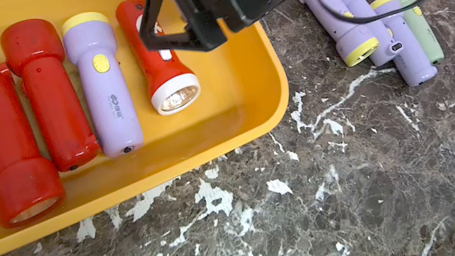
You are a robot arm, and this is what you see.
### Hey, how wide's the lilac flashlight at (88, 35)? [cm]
3.4 cm

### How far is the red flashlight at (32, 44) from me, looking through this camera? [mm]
274 mm

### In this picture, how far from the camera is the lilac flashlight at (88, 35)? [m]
0.294 m

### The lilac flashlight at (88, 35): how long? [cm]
12.3 cm

